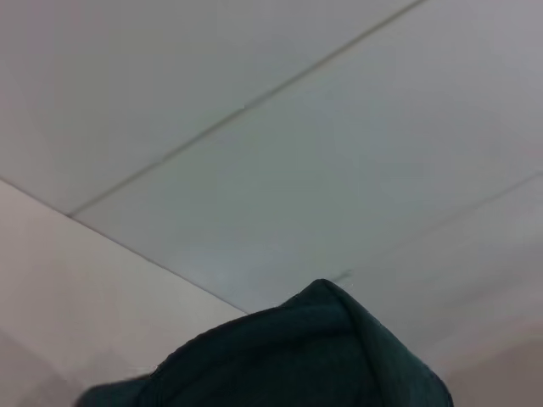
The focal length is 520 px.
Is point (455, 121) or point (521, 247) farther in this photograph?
point (521, 247)

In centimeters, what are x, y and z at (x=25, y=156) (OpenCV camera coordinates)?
(-16.7, -3.5, 36.2)

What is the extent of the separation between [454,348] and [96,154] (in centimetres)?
114.3

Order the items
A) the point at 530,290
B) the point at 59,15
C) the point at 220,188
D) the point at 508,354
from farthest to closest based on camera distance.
1. the point at 508,354
2. the point at 530,290
3. the point at 220,188
4. the point at 59,15

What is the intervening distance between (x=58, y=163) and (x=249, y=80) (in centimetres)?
15.1

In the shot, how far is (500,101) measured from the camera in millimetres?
498

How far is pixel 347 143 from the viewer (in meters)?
0.470

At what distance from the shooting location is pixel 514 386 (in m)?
1.527

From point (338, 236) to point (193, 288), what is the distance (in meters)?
0.179

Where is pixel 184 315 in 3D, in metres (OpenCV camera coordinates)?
(-0.084, 0.112, 0.534)

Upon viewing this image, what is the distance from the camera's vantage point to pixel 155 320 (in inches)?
18.73

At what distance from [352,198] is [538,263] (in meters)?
0.575

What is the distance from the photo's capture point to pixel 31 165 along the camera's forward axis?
1.215 feet

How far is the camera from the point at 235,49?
0.348 metres

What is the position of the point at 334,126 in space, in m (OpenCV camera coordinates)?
(0.059, -0.069, 0.445)

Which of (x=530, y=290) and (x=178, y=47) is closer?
(x=178, y=47)

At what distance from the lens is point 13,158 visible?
360 mm

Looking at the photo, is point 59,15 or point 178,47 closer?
point 59,15

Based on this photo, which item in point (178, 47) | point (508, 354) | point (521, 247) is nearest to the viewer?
point (178, 47)

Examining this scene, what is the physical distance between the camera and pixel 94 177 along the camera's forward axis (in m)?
0.399

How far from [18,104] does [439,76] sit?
32.4cm

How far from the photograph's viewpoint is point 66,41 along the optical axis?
1.004 ft

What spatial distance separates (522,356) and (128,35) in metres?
1.598
